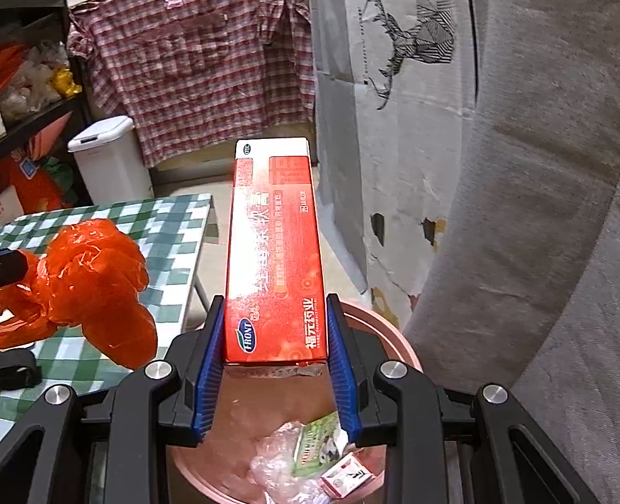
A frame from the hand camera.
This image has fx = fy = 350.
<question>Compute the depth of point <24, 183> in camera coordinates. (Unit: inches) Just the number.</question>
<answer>27</answer>
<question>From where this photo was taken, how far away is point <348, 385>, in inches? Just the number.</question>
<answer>3</answer>
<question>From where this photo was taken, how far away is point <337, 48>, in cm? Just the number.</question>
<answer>56</answer>
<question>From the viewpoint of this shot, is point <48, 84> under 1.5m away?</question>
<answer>yes</answer>
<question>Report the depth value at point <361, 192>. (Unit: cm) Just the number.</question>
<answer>64</answer>
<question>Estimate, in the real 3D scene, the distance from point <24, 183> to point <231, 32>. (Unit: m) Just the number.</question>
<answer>0.79</answer>
